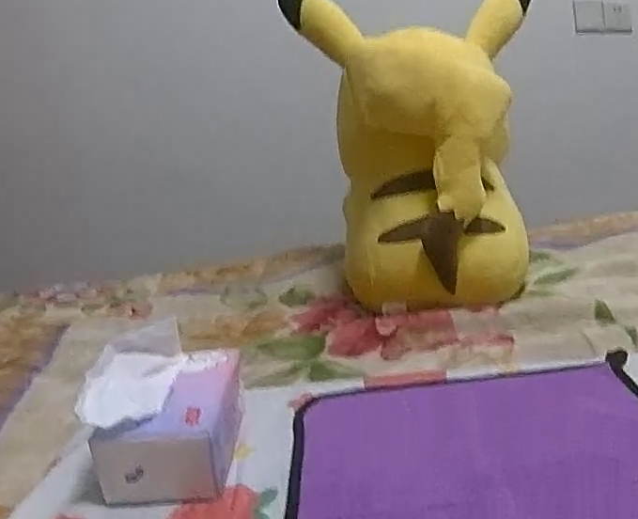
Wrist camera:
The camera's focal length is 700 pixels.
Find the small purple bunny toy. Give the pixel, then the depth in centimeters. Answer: I can't tell, because I don't see any small purple bunny toy.
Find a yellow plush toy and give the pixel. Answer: [427, 181]
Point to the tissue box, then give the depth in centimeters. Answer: [173, 431], 45.6 cm
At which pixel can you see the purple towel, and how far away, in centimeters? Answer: [492, 473], 45.2 cm
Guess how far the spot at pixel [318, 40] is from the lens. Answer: 94.9 cm
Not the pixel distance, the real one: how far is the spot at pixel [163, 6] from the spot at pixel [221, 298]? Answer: 105.3 cm
